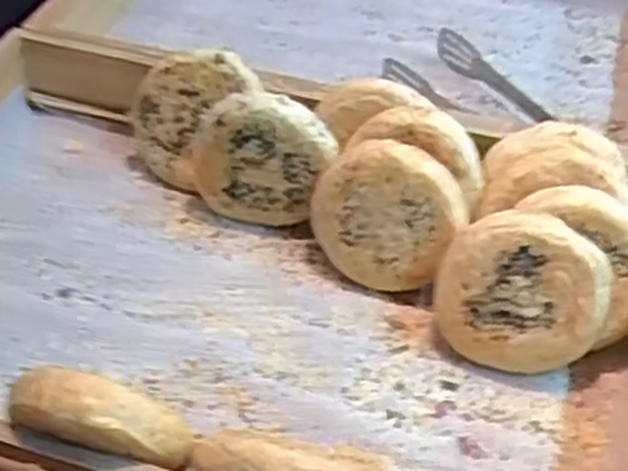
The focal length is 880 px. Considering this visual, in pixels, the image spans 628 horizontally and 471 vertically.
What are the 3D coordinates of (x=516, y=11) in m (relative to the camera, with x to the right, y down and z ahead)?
(0.240, -0.266, 1.066)

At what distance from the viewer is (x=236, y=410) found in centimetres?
62.3

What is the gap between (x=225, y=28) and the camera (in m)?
1.085

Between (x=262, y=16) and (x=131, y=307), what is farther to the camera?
(x=262, y=16)

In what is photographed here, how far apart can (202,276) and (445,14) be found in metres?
0.506

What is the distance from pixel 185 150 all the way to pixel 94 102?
0.482ft

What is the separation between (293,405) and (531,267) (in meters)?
0.194

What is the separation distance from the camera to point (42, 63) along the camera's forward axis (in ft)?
2.851

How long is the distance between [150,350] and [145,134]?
23.7 cm

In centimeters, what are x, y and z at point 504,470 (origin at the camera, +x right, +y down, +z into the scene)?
(12.7, 15.7, 58.7)

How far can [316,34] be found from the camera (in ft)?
3.422

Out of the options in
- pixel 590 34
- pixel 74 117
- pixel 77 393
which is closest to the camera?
pixel 77 393

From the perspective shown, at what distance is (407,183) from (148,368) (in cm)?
23.6

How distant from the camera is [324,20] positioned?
1054mm

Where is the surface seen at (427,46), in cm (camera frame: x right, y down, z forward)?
(12.7, -21.1, 100.5)

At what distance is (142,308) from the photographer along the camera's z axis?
27.80 inches

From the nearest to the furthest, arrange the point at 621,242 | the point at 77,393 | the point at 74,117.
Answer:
the point at 77,393, the point at 621,242, the point at 74,117

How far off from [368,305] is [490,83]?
341 millimetres

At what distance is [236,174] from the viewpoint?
73.9 cm

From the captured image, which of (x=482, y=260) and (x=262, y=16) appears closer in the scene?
(x=482, y=260)

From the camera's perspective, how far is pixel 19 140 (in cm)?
83.1

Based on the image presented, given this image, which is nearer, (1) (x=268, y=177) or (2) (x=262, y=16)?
(1) (x=268, y=177)

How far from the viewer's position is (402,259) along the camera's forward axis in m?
0.685
